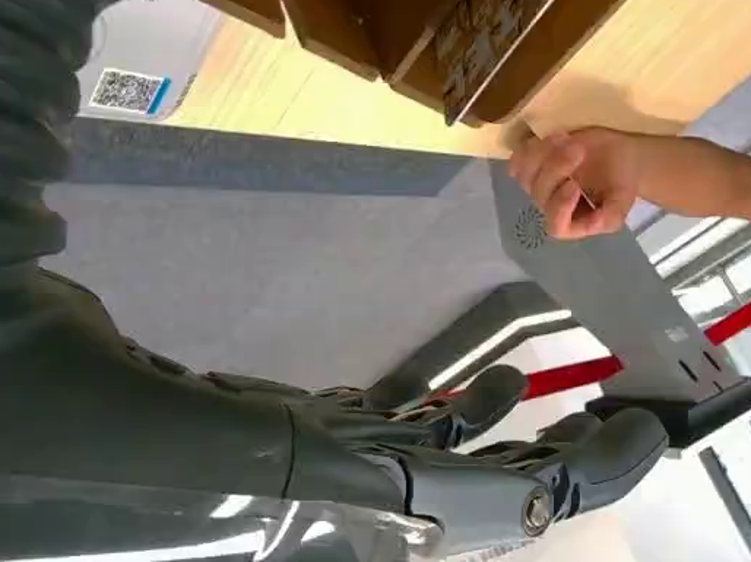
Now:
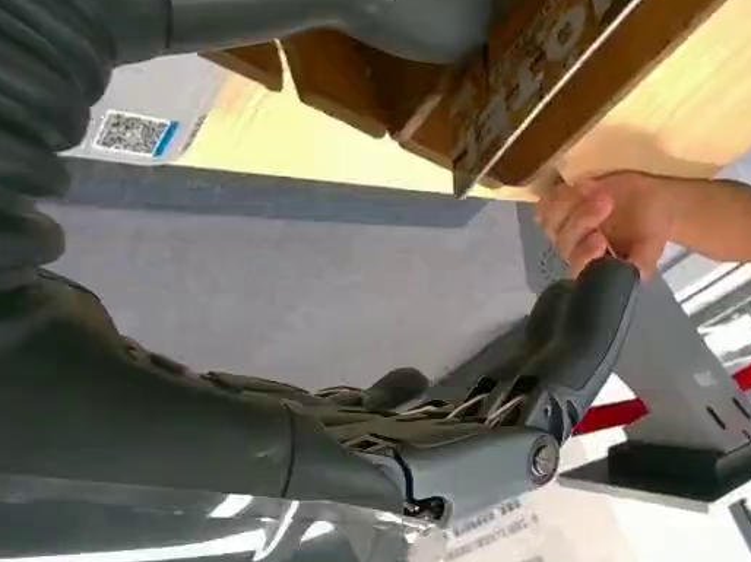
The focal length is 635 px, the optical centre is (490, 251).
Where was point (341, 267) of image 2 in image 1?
[318, 239]
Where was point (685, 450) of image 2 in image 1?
[659, 402]
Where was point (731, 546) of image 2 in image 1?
[706, 500]
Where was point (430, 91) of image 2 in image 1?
[418, 37]
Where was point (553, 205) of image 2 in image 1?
[526, 158]
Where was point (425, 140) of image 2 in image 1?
[416, 84]
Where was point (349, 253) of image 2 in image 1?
[326, 224]
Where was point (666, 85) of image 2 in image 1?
[634, 41]
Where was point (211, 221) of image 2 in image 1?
[185, 194]
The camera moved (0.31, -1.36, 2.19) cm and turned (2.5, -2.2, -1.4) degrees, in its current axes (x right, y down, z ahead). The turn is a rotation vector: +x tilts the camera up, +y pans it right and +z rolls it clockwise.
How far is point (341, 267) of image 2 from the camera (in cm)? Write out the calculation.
Match in image 1: (318, 239)
Lens distortion: small
Without the rotation = (318, 239) rotated by (-2.5, 2.2, 1.4) degrees = (344, 263)
Disparity in y = 263 - 267 = -4 px, too small to triangulate
Depth by eye ≈ 214.8 cm
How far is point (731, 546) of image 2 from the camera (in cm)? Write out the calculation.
Match in image 1: (706, 500)
Lens distortion: small
Without the rotation = (706, 500) rotated by (-2.5, 2.2, 1.4) degrees = (731, 542)
Disparity in y = 542 - 546 = -4 px, too small to triangulate
Depth by eye ≈ 333.3 cm
